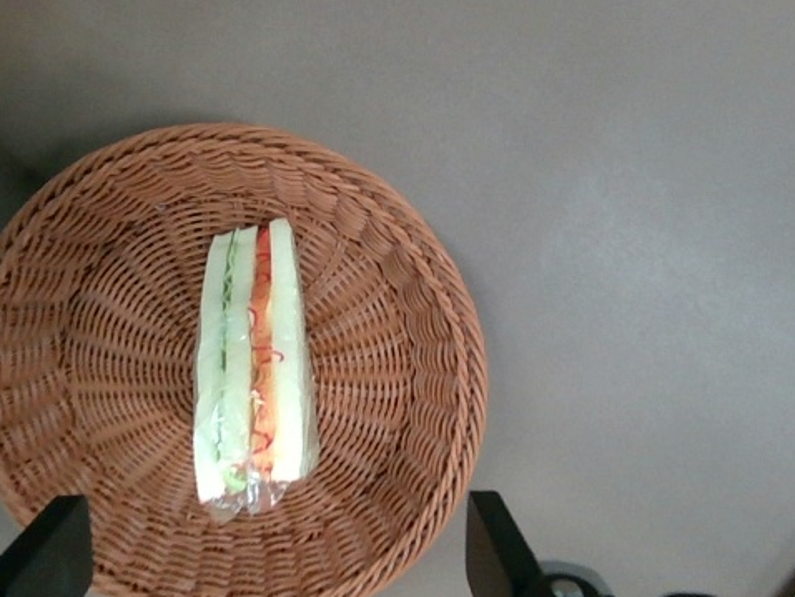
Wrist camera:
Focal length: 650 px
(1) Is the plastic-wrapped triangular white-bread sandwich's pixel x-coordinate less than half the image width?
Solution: Yes
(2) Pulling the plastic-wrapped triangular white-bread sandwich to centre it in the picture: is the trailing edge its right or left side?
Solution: Left
